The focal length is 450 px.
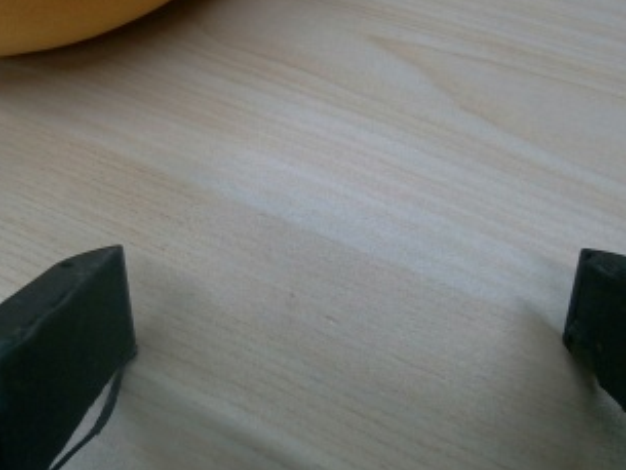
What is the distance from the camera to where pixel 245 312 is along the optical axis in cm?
10.2

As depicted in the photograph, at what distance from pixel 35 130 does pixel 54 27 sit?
0.112 ft

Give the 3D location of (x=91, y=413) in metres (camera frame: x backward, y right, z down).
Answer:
(-0.092, -0.046, 0.037)

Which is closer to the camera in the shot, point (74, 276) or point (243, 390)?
point (74, 276)

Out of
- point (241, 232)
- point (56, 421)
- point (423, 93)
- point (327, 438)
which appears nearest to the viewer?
point (56, 421)

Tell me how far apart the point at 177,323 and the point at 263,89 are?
0.073m

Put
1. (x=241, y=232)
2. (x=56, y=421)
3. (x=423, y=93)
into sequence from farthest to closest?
(x=423, y=93), (x=241, y=232), (x=56, y=421)

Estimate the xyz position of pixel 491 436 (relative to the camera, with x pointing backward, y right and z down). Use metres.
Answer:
(-0.092, 0.037, 0.041)

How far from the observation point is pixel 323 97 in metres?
0.131

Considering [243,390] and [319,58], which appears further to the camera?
[319,58]

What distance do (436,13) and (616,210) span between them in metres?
0.084

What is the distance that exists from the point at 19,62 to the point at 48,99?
20 mm

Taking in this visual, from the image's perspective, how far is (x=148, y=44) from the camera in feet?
0.459

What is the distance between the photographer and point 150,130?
0.125 metres

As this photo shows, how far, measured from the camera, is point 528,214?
115 mm

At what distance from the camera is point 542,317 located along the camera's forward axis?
10.3 centimetres

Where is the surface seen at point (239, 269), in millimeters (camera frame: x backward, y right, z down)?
(-107, -18, 8)

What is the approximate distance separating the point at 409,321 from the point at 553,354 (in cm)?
3.2

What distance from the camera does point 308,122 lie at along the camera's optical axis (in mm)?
127

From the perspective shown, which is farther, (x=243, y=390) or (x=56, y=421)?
(x=243, y=390)

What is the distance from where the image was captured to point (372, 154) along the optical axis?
122mm

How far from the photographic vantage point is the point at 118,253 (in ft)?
0.259

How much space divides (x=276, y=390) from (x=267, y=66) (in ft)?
0.311
